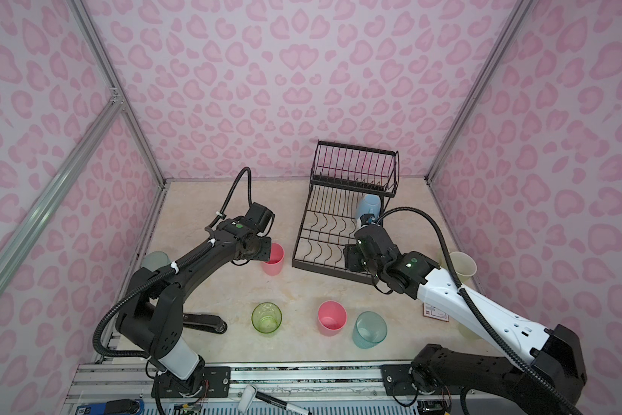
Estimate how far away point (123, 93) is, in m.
0.94
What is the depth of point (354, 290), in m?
0.91
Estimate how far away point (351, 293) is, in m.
0.91
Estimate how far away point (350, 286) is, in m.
0.92
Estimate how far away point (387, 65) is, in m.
0.91
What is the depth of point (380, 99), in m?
0.99
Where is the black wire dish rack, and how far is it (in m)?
(353, 186), 0.870 m
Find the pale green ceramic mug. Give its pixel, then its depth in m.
(465, 266), 0.872 m
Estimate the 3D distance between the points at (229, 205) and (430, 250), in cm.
74.6
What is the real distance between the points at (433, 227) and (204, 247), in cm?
50.2
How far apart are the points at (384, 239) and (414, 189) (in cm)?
71.8
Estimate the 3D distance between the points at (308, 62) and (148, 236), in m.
0.84
